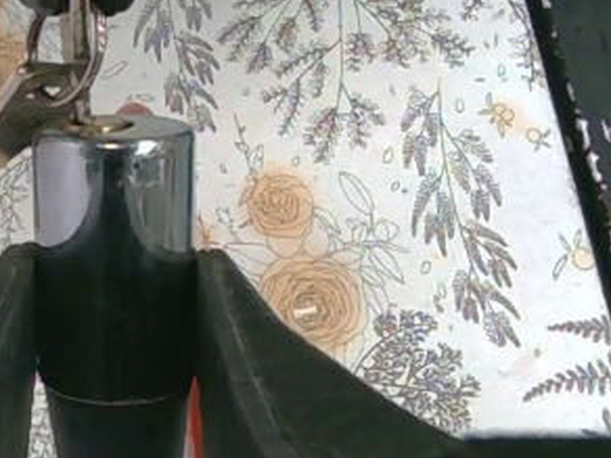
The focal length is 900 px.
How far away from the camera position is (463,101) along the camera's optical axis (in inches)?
15.08

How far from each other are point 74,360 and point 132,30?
0.284 meters

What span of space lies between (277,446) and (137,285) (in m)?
0.056

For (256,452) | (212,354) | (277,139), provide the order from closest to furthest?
(256,452), (212,354), (277,139)

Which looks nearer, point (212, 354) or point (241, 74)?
point (212, 354)

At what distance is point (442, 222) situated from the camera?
1.206 feet

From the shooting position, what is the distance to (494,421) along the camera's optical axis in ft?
1.143

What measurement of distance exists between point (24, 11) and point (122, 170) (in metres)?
0.302

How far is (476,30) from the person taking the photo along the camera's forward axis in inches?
15.46

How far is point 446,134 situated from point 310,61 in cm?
6.3

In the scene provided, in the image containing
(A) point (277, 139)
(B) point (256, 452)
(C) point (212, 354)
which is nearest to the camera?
(B) point (256, 452)

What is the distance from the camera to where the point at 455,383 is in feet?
1.148

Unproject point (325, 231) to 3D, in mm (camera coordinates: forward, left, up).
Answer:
(365, -6, 0)

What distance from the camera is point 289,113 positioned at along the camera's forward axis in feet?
1.243

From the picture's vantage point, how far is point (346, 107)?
0.381m

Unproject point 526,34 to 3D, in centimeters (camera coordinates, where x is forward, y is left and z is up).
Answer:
(39.3, -9.0, 8.2)

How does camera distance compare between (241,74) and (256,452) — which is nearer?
(256,452)

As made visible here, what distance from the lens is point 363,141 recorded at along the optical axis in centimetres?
37.7

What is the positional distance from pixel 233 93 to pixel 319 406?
0.305 m

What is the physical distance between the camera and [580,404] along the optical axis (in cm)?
35.0

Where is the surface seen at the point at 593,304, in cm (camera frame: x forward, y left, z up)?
(36.1, -10.3, -2.7)

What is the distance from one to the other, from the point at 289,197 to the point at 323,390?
0.278 meters
